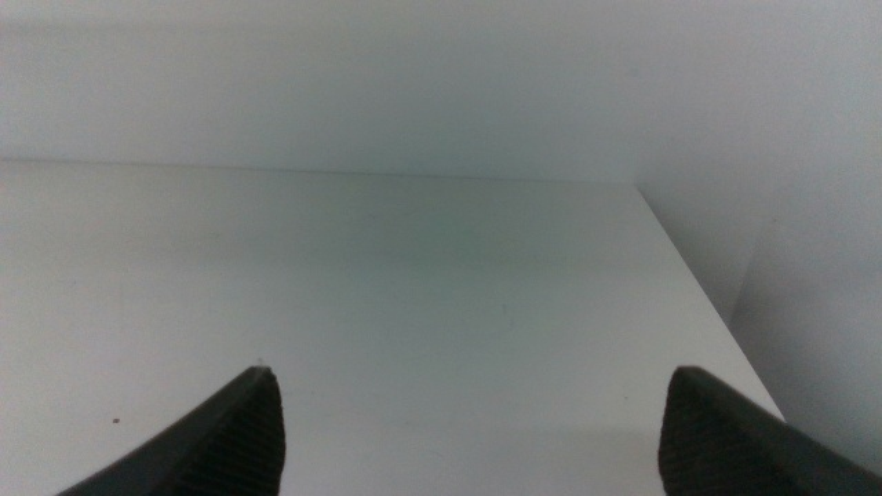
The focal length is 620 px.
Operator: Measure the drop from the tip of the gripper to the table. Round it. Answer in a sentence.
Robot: I'd estimate 6 inches.
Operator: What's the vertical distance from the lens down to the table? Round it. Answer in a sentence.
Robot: It's 10 inches up.
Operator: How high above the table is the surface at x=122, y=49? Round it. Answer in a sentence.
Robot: It's 5 inches up.
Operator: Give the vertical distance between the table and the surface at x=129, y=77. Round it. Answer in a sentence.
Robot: It's 4 inches up.
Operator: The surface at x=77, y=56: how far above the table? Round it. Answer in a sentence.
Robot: It's 4 inches up.
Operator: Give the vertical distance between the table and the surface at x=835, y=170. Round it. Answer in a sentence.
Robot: Its height is 2 inches.
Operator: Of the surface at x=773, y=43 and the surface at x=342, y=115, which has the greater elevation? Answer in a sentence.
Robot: The surface at x=773, y=43 is higher.
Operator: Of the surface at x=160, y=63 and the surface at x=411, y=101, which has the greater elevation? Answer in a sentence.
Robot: It's the surface at x=160, y=63.
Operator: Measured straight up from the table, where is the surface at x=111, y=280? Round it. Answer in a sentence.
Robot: It's 0 inches up.
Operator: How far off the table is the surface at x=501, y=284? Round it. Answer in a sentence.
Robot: It's 0 inches up.
